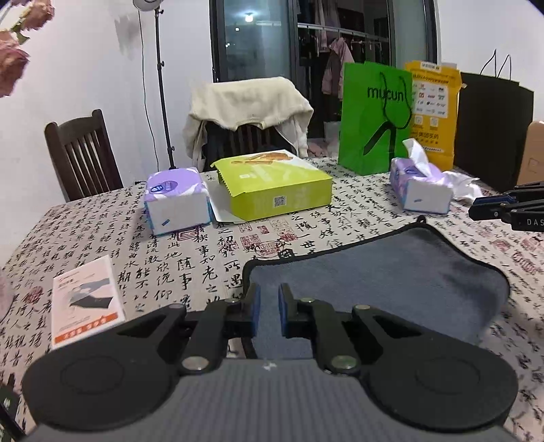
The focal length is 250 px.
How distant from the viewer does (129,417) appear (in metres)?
0.04

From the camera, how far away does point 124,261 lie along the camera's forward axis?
12.67 inches

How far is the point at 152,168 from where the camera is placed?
154.6 cm

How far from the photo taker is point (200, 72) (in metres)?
1.52

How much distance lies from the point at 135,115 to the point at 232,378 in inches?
67.85

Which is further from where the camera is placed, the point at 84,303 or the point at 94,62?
the point at 94,62

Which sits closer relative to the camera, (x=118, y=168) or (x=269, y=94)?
(x=118, y=168)

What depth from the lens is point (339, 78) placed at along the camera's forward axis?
2484 millimetres

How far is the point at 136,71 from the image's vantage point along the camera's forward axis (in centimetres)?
124.3

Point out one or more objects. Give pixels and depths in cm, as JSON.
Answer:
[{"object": "grey towel", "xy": [373, 282], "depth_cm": 26.0}]

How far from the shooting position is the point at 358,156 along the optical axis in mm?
567

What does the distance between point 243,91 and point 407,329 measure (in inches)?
53.05

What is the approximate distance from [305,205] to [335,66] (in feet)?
9.30

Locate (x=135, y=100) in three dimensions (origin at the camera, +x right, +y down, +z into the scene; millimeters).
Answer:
(-867, -807, 1318)

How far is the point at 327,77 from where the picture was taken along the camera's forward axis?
8.857 feet

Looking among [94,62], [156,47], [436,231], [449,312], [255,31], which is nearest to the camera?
[449,312]

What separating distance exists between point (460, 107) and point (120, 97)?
63.29 inches

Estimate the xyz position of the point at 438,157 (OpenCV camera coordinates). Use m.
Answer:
(0.477, -0.194, 0.588)
